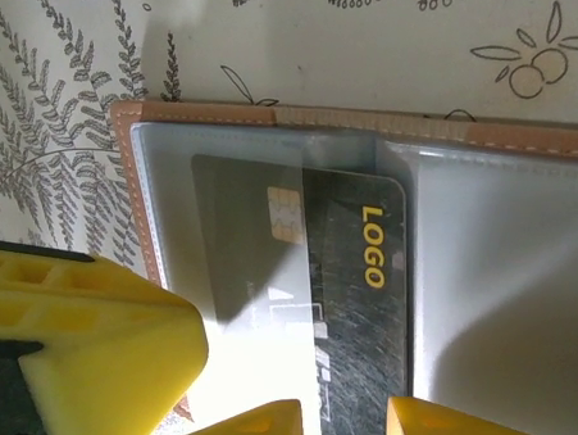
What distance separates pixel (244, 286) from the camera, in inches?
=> 4.7 in
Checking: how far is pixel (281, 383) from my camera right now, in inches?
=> 4.9 in
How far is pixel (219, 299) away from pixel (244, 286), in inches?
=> 0.5 in
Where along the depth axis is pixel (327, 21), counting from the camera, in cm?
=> 9.3 cm
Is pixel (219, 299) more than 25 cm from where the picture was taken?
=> no
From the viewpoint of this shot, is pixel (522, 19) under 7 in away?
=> yes
